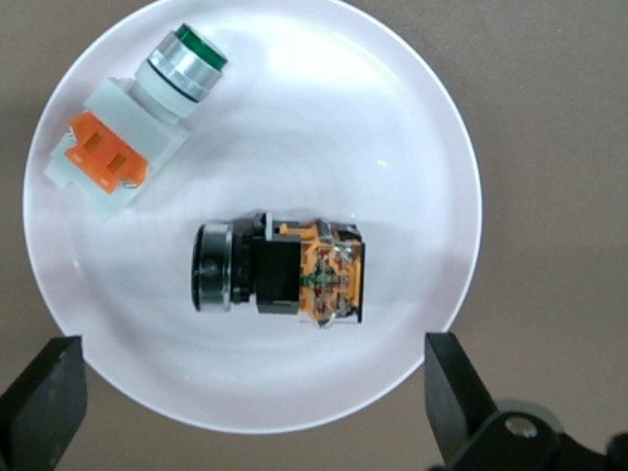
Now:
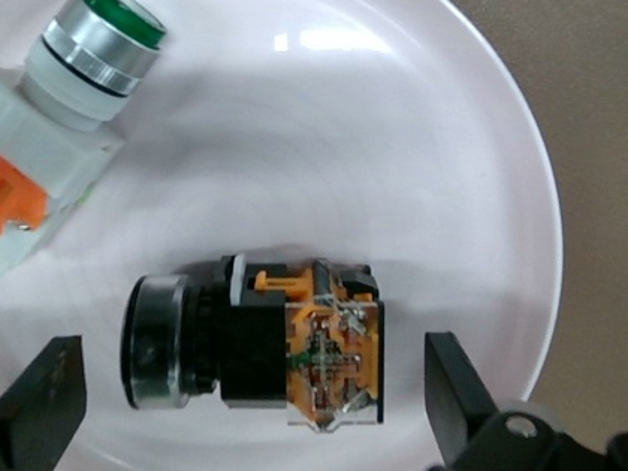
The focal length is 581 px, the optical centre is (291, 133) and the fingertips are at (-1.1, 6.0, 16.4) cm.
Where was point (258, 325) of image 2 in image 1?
[283, 254]
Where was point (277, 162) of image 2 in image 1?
[294, 150]
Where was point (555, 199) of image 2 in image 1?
[479, 186]
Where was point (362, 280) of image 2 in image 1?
[351, 230]
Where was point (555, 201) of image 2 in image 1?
[478, 187]
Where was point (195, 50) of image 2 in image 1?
[244, 72]
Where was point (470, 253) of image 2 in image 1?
[422, 216]
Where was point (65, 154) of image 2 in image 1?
[160, 138]
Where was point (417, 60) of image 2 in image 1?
[393, 86]
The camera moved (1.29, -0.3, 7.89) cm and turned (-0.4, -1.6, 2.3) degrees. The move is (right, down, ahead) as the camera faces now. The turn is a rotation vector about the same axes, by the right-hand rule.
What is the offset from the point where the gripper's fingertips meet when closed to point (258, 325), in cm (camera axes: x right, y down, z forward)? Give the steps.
In image 1: (283, 254)
Lens distortion: small
Corrected for the turn = (283, 254) rotated by (0.4, 1.6, -2.3) degrees = (304, 250)
Shift in y = 250 - 325 = -75 px
Pixels from centre = 250 - 133 = 117 px
Depth = (focal length * move down - pixels from centre * move ahead) / shift = (581 * (-0.3) - 117 * 7.89) / (-75) = (-174.3 - 923.13) / (-75) = -1097.43 / (-75) = 14.6 cm
Right of the camera = (x - centre x) * depth / focal length = (258 - 291) * 14.6 / 581 = -0.8 cm
Down from the camera = (y - centre y) * depth / focal length = (325 - 133) * 14.6 / 581 = 4.8 cm
Offset = (right, down, depth) - fingertips = (-0.8, 4.8, 14.6) - (-1.1, 6.0, 16.4) = (0.3, -1.2, -1.8) cm
If I closed now, would that point be between the fingertips? maybe
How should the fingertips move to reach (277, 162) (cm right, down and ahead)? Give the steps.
In image 1: (294, 150)
Lens distortion: small
Corrected for the turn = (294, 150) rotated by (0.4, 1.6, -2.3) degrees = (311, 145)
Shift in x = 311 - 277 = 34 px
Pixels from centre = 311 - 291 = 20 px
Depth = (focal length * move right - pixels from centre * move ahead) / shift = (581 * 1.29 - 20 * 7.89) / 34 = (749.49 - 157.8) / 34 = 591.69 / 34 = 17.4 cm
Right of the camera = (x - centre x) * depth / focal length = (277 - 291) * 17.4 / 581 = -0.4 cm
Down from the camera = (y - centre y) * depth / focal length = (162 - 133) * 17.4 / 581 = 0.9 cm
Offset = (right, down, depth) - fingertips = (-0.4, 0.9, 17.4) - (-1.1, 6.0, 16.4) = (0.7, -5.1, 1.0) cm
If I closed now, would that point be between the fingertips? no
